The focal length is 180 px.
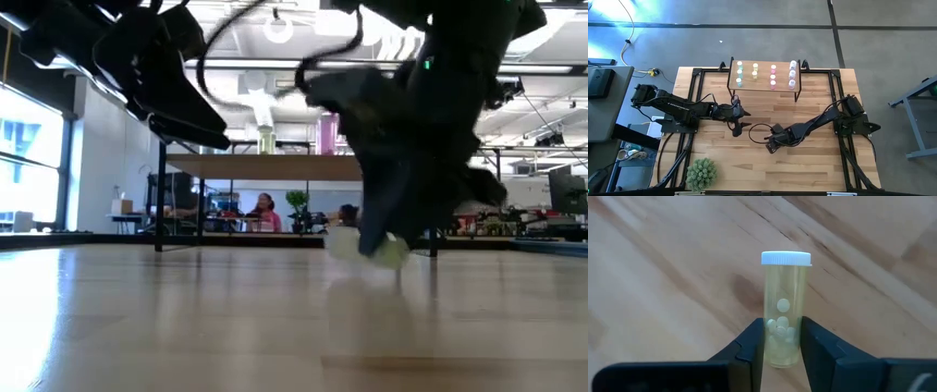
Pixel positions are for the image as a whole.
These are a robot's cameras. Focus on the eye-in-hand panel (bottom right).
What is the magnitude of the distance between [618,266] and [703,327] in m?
0.100

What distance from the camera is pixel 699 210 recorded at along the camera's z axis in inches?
5.17

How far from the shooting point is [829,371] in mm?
63

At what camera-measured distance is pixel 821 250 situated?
0.111m

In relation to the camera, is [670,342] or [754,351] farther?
[670,342]

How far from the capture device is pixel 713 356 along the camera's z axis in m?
0.061

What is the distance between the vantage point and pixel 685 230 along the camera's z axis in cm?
13.6

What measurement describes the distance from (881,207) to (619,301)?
0.713 ft

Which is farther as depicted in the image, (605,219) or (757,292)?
(605,219)

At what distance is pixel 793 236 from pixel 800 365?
88mm

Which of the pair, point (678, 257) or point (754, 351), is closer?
point (754, 351)

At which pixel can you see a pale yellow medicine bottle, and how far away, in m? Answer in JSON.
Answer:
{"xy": [785, 326], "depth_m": 0.097}

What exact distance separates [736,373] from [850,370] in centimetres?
3.3

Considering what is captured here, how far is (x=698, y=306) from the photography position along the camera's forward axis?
0.139 metres

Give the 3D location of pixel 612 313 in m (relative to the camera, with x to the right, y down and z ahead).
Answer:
(-0.145, 0.018, 0.164)

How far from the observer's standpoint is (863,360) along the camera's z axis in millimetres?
58

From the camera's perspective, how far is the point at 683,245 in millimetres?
138

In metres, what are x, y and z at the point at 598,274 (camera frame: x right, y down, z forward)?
(-0.158, -0.018, 0.165)
